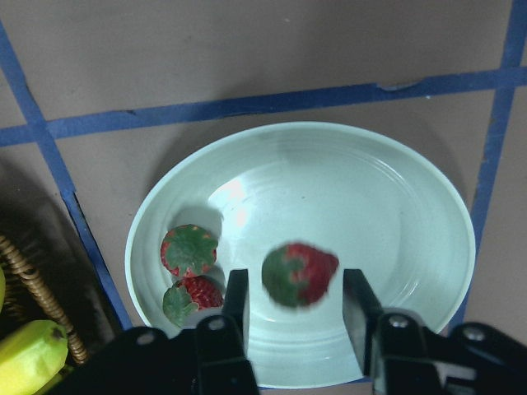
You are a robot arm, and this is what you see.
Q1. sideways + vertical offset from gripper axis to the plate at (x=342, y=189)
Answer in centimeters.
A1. 2.7 centimeters to the right; 3.1 centimeters up

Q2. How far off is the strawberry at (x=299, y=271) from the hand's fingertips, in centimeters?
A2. roughly 0.9 centimeters

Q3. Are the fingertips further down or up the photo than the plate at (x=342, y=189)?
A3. down

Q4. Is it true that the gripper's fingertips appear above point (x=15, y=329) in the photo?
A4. yes

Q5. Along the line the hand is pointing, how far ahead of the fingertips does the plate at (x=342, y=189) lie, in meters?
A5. roughly 0.060 meters

